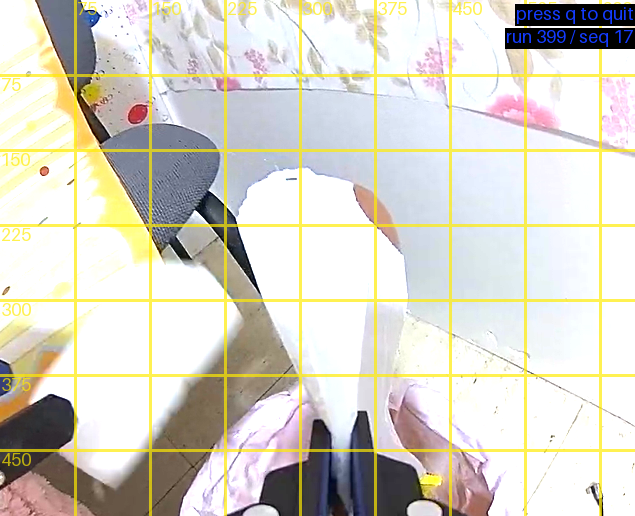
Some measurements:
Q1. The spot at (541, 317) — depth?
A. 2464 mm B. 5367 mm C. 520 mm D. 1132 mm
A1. C. 520 mm

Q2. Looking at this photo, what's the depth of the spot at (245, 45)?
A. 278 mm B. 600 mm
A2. B. 600 mm

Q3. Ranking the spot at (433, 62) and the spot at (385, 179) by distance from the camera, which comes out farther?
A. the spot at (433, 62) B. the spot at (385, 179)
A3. B. the spot at (385, 179)

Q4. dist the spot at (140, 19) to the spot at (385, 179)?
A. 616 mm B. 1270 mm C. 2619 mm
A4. A. 616 mm

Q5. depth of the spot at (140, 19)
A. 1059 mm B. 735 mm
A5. B. 735 mm

